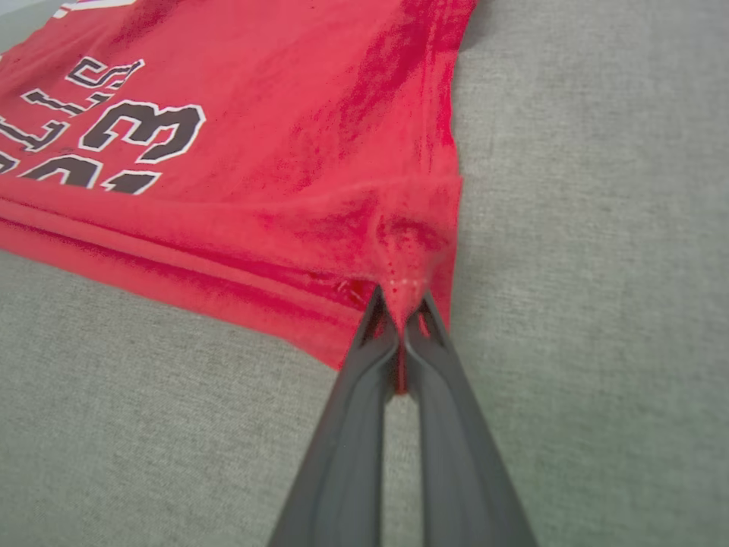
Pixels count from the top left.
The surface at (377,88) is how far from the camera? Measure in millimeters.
~179 millimeters
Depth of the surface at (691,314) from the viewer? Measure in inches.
~4.3 inches
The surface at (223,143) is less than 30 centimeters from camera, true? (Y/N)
Y
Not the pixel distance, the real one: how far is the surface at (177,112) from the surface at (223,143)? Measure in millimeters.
~48 millimeters
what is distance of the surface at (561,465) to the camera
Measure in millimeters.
~107 millimeters
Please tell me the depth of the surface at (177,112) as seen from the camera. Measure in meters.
~0.214 meters
